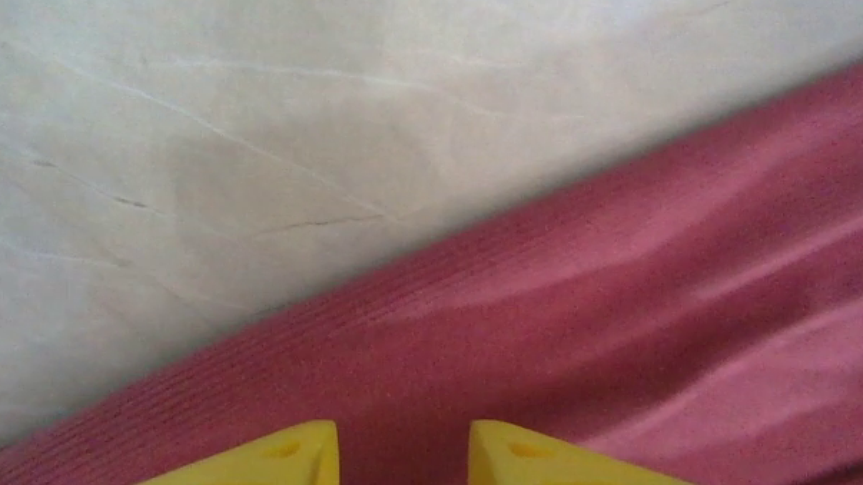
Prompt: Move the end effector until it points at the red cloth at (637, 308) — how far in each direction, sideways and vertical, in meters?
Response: Right: 0.053 m, up: 0.003 m.

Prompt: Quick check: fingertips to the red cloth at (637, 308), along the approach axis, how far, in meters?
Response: 0.038 m.

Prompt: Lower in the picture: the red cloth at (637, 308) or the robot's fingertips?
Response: The robot's fingertips.

